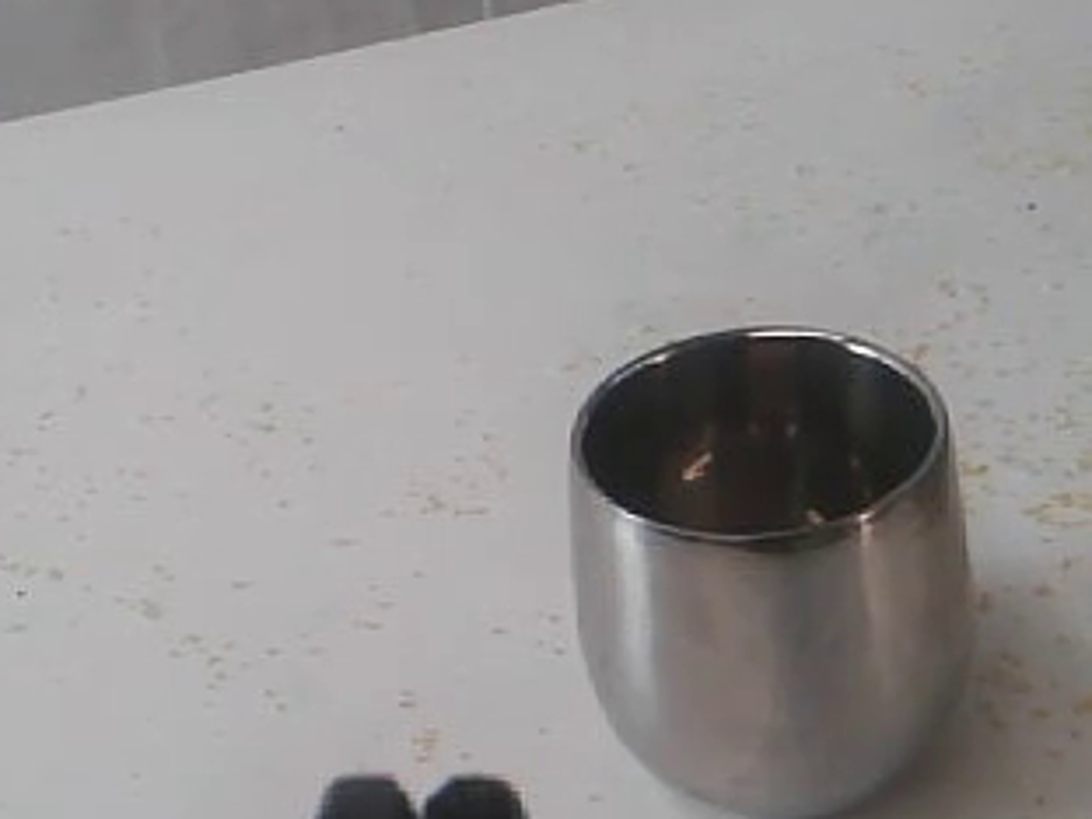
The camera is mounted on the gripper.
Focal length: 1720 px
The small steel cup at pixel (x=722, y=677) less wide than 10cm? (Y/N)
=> Y
